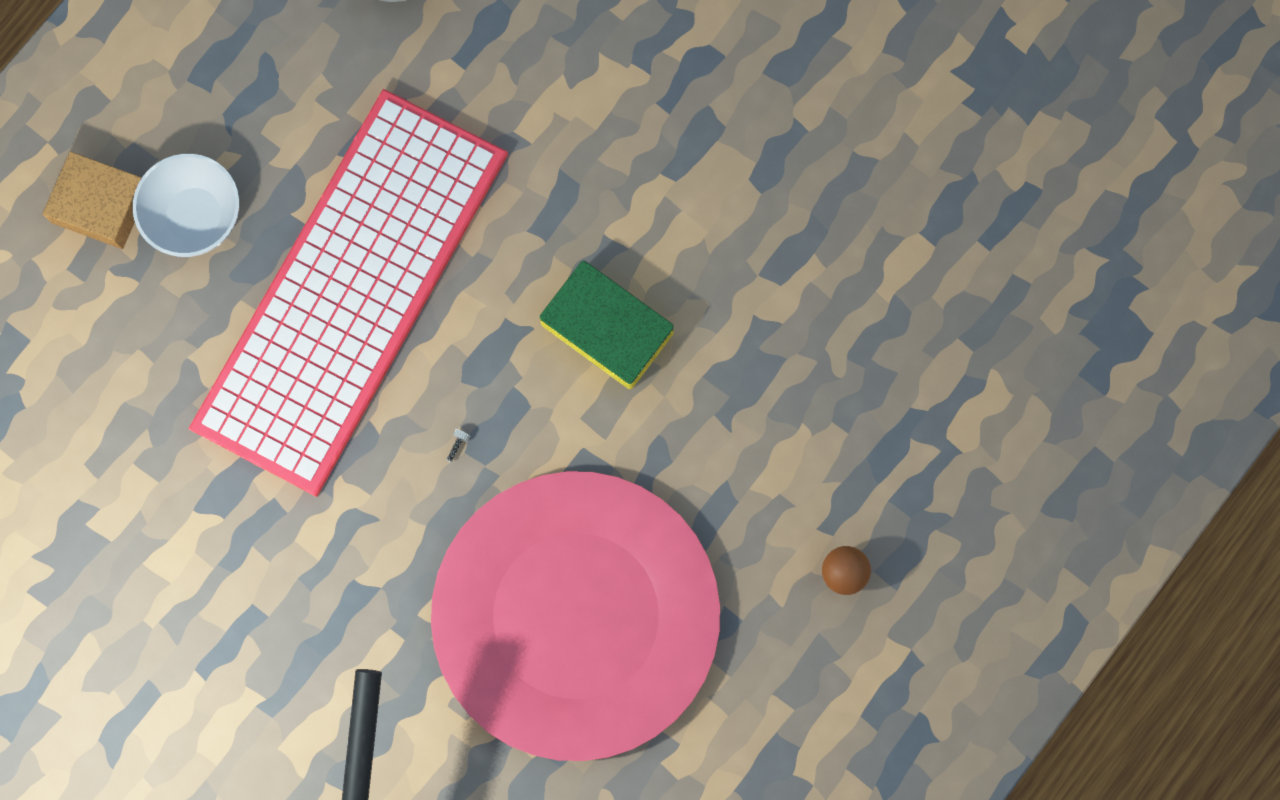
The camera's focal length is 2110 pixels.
[request] From this photo, how wide is the box seen at (93, 200)?
[reply] 0.08 m
[request] For a 0.1 m opening, is the plate seen at (575, 616) narrow enough? (yes/no)
[reply] No
